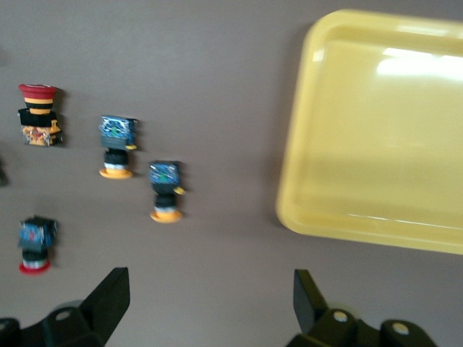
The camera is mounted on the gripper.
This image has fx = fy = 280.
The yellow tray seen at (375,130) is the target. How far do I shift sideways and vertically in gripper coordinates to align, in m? 0.194 m to the right / 0.093 m up
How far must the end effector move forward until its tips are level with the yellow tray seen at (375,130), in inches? around 7.9 in
